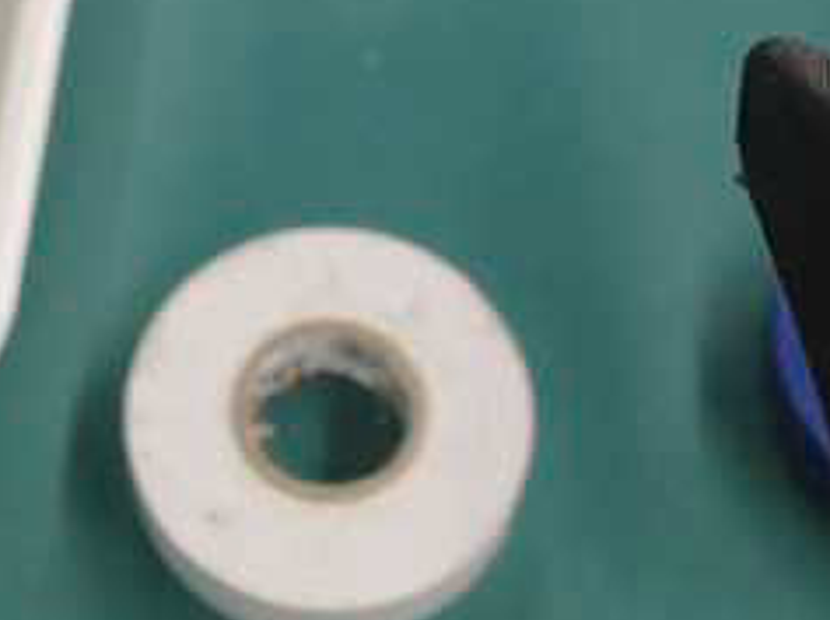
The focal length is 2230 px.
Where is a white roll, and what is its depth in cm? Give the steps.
Location: (306, 558)
Edges: (131, 369), (516, 498)
Apparent span = sqrt((516 - 131)**2 + (498 - 369)**2) = 406 px
Actual span ~ 7.5 cm
Distance from the camera = focal length * actual span / apparent span = 2230 * 7.5 / 406 = 41.2 cm
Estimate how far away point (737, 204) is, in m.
0.46
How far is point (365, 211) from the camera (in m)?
0.46
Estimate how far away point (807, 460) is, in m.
0.43
